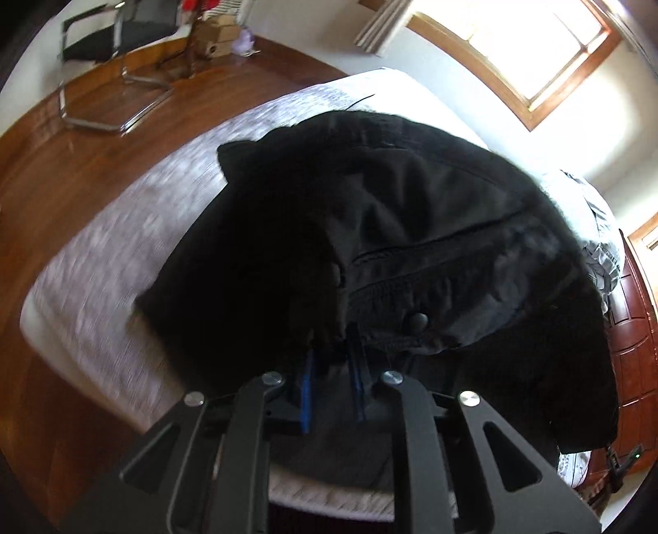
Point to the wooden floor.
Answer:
(49,173)

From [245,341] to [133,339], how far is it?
9.8cm

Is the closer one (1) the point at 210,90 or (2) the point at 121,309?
(2) the point at 121,309

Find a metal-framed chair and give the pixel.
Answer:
[107,44]

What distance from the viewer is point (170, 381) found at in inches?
6.02

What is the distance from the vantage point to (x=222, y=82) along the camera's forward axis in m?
1.175

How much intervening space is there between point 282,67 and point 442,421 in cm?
228.2

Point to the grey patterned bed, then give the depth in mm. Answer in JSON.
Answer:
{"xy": [115, 255], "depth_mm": 167}

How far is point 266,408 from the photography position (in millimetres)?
65

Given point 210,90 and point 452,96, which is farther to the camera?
point 452,96

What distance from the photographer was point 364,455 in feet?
0.573

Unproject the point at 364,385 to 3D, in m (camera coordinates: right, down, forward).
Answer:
(0.011, 0.038, 0.078)

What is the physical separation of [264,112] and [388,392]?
45.9cm

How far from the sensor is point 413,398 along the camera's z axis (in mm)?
66

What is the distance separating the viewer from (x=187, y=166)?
24.0 cm

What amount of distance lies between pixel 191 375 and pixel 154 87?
1637mm

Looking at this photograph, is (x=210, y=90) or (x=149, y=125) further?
(x=210, y=90)

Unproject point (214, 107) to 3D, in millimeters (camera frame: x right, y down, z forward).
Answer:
(-624, -873, 1047)

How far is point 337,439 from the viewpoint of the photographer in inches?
6.80

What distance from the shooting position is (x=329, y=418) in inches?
6.94

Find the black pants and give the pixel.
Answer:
(411, 229)
